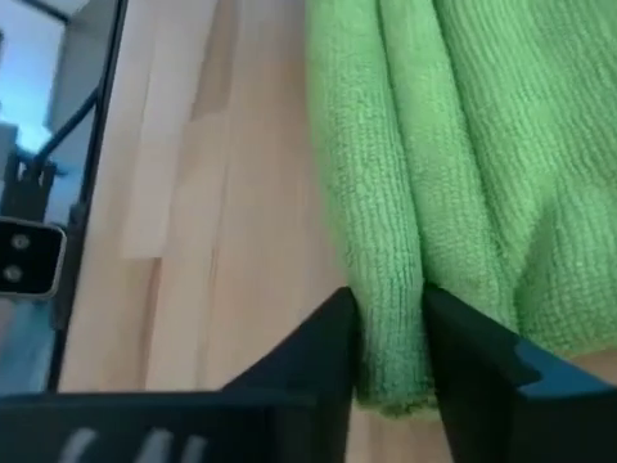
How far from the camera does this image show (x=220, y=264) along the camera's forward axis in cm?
18.4

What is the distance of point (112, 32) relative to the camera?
1.031ft

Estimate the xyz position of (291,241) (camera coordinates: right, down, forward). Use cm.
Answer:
(-0.6, 0.4, 15.8)

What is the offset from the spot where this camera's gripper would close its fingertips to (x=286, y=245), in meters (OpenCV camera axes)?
(-0.030, -0.014, 0.052)

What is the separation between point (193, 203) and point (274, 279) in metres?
0.070

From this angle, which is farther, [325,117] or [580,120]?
[325,117]

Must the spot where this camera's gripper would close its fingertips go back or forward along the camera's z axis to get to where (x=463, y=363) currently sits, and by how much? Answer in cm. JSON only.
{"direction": "back", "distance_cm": 3.4}

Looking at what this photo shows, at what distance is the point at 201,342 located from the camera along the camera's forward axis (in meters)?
0.183

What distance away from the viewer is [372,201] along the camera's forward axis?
0.349 feet

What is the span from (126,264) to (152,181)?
0.155ft

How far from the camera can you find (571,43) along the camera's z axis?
10.2cm

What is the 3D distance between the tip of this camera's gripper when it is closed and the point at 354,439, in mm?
49

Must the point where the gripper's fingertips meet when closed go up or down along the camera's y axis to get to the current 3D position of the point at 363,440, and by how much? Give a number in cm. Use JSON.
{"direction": "down", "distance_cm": 4.4}

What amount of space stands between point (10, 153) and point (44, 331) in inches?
4.56

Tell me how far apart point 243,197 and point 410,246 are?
9.6 centimetres

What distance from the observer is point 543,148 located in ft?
0.331

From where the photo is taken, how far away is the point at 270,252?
0.540 ft

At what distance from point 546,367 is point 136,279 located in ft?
0.691

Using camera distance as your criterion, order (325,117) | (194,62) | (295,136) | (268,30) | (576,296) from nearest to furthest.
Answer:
(576,296)
(325,117)
(295,136)
(268,30)
(194,62)

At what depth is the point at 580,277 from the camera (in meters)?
0.088

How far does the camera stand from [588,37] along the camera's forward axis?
9.9 centimetres

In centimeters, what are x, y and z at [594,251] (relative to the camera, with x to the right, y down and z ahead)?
(6.5, 0.5, 8.8)

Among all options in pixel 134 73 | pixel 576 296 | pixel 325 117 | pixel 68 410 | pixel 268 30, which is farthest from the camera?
pixel 134 73

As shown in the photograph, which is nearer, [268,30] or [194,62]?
[268,30]

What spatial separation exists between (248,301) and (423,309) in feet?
0.287

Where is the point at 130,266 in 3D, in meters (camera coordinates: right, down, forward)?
(-0.095, 0.019, 0.236)

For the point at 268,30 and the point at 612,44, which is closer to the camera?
the point at 612,44
